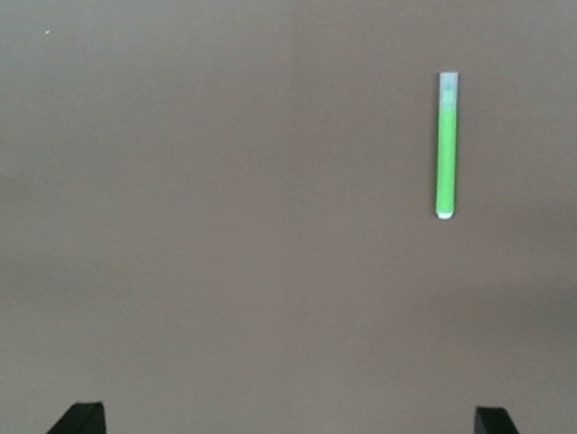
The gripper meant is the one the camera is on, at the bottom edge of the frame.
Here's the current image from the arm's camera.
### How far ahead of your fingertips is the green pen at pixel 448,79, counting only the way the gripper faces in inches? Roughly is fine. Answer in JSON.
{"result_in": 16}

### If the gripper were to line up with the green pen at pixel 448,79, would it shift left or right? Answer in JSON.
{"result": "right"}

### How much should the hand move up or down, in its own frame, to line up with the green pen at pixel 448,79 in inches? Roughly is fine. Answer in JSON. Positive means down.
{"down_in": -5}

